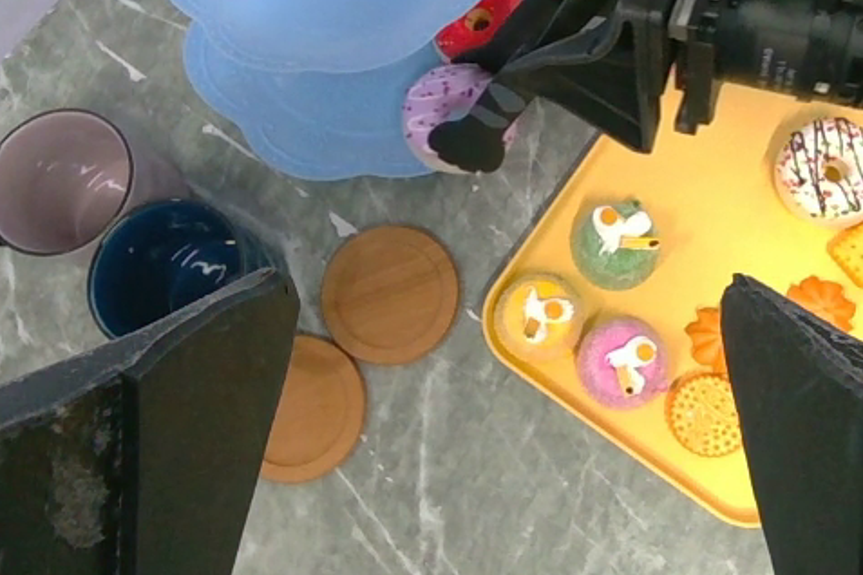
Question: Which way should the dark-blue mug seen at <178, 252> be pushed to move it toward the nearest side edge of the photo, left or right? Return JSON.
Answer: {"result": "left"}

Question: As a diptych made by cutting this image in two, which panel shows the dark-blue mug seen at <178, 252>, right or left? Return JSON.
Answer: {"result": "left"}

